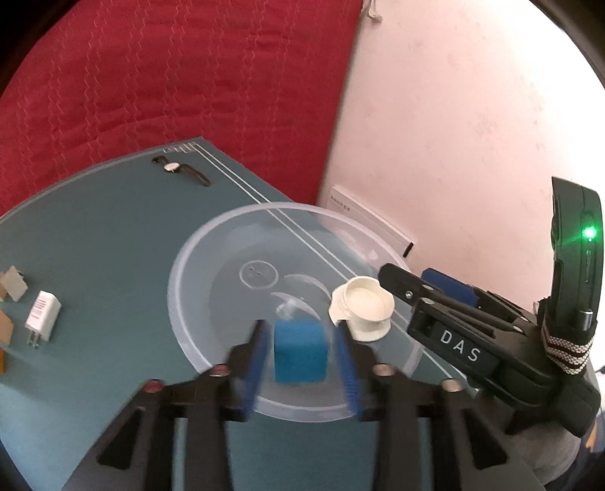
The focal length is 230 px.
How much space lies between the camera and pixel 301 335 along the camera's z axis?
119mm

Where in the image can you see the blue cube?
(300,351)

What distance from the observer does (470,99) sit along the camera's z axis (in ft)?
1.304

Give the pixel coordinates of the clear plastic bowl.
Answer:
[181,302]

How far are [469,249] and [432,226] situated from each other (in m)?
0.146

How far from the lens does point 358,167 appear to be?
798 mm

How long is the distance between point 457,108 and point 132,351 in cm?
82.7

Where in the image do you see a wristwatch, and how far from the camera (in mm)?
(181, 170), 349 mm

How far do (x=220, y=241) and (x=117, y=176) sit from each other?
321 mm

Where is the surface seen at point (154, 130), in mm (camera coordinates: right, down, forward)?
(-355, -320, 402)

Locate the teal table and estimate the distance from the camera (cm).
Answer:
(113, 234), 21.9 cm

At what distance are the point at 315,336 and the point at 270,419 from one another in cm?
7.8

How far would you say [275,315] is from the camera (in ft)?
0.653

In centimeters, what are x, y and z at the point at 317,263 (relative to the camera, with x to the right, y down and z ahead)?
(1.5, -0.2, 25.6)

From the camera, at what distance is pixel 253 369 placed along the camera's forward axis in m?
0.080

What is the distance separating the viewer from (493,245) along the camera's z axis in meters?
0.517

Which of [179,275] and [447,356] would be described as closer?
[447,356]

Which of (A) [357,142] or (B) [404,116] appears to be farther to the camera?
(A) [357,142]

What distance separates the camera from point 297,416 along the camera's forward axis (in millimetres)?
114

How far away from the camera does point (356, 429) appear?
0.457 ft

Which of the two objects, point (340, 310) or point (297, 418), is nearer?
point (297, 418)

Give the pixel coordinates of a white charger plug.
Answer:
(42,312)
